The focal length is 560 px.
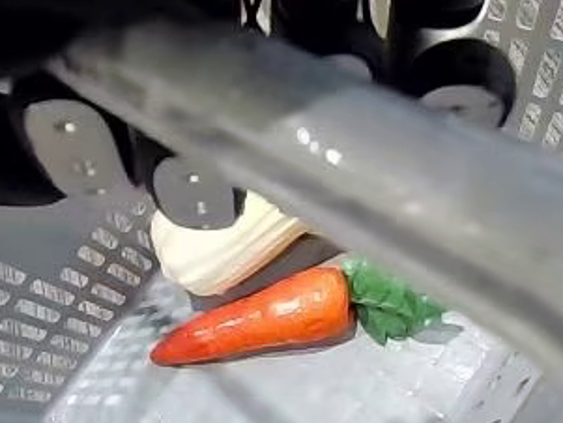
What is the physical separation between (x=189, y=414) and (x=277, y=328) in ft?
0.241

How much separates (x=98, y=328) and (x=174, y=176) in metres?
0.299

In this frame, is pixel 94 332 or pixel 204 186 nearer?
pixel 204 186

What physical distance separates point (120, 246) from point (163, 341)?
75 millimetres

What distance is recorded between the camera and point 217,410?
0.327 meters

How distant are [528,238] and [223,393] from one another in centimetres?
30.5

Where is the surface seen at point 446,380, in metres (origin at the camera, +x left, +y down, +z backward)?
(-0.091, 0.095, -0.328)

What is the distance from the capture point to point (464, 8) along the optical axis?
0.091 m

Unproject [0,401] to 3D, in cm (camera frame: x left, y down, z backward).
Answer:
(16.6, 11.3, -31.2)

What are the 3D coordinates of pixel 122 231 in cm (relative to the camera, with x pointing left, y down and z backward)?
(10.5, 1.3, -36.2)

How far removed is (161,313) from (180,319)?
0.014 m

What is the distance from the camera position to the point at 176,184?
9.2 centimetres

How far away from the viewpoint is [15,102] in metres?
0.081

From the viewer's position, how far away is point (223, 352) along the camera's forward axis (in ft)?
1.115

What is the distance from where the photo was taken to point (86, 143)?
8.7 centimetres

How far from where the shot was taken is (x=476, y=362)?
0.327 metres

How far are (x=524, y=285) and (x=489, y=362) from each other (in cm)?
30.1

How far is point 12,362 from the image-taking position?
1.063 feet

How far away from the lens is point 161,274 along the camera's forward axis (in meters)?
0.384

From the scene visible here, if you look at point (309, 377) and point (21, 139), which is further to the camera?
point (309, 377)
